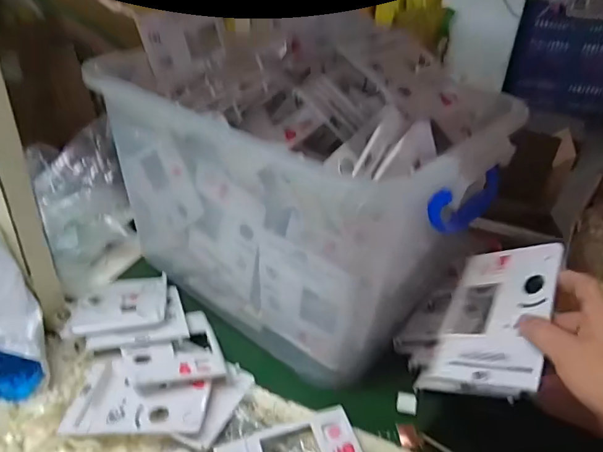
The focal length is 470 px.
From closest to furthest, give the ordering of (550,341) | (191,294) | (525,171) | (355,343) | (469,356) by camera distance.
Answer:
(550,341), (469,356), (355,343), (191,294), (525,171)

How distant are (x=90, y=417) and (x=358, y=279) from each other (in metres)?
0.314

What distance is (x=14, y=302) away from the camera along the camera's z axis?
52.0 centimetres

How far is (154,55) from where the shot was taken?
657 mm

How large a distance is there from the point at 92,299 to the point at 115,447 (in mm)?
234

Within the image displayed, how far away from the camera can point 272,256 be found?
0.517m

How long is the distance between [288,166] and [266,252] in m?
0.103

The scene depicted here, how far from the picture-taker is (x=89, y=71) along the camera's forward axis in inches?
23.85

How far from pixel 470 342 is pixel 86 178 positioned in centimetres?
62.7

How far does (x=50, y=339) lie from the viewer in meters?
0.587

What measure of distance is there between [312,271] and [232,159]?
150mm

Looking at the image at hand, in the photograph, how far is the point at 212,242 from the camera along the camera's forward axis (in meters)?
0.581

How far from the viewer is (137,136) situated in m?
0.584

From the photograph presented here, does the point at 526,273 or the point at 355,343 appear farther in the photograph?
the point at 355,343

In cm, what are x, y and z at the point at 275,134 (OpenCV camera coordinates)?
(-3.0, -10.7, 54.7)

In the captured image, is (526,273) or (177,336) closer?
(526,273)

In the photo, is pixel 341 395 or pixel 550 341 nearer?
pixel 550 341

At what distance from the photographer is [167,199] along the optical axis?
1.964ft

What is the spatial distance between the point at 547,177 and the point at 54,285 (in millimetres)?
1920

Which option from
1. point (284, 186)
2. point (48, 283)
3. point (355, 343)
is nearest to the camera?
point (284, 186)

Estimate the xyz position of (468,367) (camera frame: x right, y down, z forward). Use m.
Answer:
(0.150, 0.127, 0.422)

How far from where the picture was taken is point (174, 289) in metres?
0.686

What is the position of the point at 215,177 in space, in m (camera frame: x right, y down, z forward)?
(-0.098, -0.055, 0.534)
